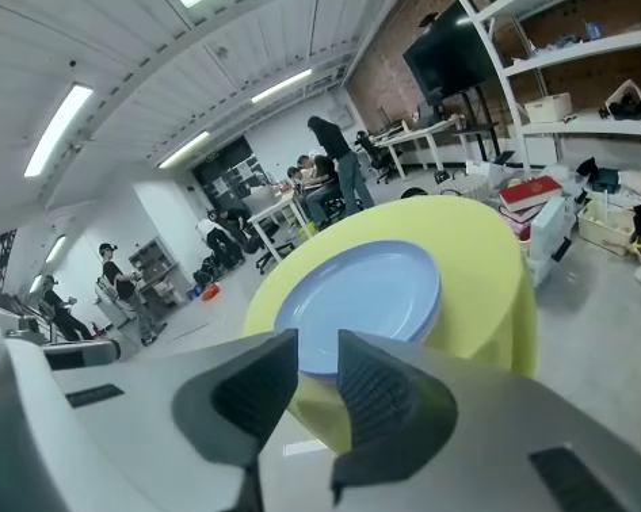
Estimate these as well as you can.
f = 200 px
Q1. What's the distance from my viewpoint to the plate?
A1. Roughly 0.32 m

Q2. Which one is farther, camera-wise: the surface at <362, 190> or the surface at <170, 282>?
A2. The surface at <170, 282>

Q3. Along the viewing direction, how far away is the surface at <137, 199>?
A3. Roughly 2.81 m

